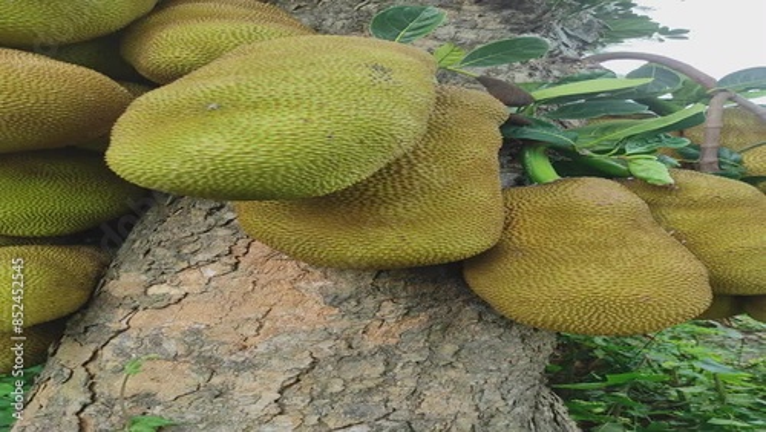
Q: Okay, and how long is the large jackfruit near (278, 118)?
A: About 0.34 m.
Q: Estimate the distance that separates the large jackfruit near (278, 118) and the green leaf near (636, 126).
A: About 0.60 m.
